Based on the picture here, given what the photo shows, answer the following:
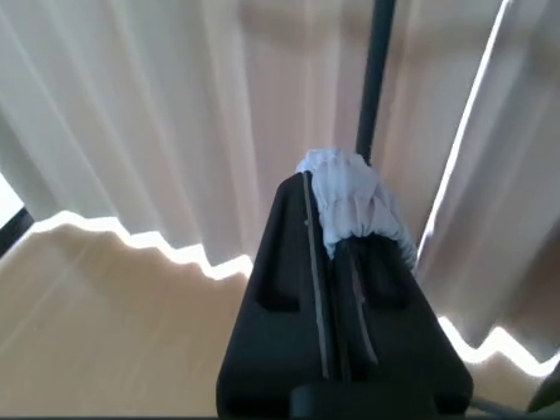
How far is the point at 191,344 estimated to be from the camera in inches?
51.98

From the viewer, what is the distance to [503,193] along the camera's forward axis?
0.770m

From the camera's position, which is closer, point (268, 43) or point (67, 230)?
point (268, 43)

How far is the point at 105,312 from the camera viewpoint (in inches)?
56.39

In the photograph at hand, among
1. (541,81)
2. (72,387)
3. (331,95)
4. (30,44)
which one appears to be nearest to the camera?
(541,81)

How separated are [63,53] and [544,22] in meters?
0.933

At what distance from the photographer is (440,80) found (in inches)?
25.66

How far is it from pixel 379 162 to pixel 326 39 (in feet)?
0.917

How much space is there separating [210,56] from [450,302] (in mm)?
853

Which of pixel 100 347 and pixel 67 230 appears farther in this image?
pixel 67 230

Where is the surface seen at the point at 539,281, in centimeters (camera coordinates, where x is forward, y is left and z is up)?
(90.4, -57.9, -16.1)

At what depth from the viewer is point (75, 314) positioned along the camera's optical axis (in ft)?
4.729

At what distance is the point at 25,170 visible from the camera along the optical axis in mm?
1468

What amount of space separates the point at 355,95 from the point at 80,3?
563 mm

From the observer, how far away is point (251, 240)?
126.2 centimetres

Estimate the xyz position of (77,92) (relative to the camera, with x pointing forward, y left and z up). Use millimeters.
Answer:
(1016, 501, 291)

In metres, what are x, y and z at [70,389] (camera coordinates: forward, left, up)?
(1.282, 0.653, -0.557)

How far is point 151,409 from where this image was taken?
120.6 centimetres

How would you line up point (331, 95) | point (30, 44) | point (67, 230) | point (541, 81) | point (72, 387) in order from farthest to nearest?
point (67, 230) > point (72, 387) > point (30, 44) > point (331, 95) > point (541, 81)

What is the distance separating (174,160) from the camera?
1.070m

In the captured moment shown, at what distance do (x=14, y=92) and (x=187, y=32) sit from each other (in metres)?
0.658

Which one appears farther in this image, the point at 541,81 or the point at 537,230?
the point at 537,230

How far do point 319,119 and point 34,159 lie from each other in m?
1.092
